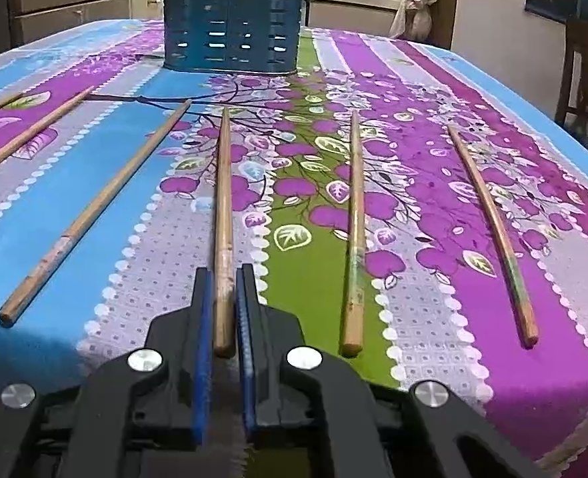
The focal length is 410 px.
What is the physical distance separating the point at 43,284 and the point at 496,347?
177mm

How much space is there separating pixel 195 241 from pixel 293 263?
1.72 inches

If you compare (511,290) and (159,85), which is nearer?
(511,290)

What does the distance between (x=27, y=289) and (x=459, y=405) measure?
0.14m

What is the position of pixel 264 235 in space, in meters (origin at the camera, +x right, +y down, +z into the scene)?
(-0.013, -0.002, 0.184)

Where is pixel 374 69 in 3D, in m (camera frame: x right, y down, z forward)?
(0.109, -0.212, 0.487)

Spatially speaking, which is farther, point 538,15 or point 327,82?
point 538,15

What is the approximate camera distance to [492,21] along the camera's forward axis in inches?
54.86

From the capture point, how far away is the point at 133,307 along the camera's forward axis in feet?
0.45

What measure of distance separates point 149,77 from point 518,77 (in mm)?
1743

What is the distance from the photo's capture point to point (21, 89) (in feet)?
1.07

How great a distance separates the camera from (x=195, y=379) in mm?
79

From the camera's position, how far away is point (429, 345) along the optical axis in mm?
142

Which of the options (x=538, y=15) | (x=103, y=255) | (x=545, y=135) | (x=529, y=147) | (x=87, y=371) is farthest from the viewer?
(x=538, y=15)

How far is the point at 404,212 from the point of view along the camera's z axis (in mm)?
215

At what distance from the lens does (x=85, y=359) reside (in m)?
0.12

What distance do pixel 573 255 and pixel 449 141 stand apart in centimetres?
14.7

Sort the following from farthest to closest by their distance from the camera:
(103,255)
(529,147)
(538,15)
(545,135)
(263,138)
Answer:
(538,15)
(545,135)
(529,147)
(263,138)
(103,255)

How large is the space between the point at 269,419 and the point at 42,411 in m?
0.04

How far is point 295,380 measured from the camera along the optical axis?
0.08 metres

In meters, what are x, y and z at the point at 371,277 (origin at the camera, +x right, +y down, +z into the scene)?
(0.033, 0.016, 0.170)

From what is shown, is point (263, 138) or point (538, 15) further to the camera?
point (538, 15)

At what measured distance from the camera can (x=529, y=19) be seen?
4.575ft
